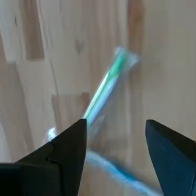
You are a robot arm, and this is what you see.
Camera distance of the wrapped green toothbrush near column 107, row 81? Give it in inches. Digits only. 7.1
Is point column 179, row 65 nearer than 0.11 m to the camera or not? No
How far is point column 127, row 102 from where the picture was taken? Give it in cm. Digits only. 18.6
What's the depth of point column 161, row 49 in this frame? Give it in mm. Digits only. 169
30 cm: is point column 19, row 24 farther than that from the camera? No
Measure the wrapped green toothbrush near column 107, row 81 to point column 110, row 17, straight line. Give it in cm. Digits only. 6.1
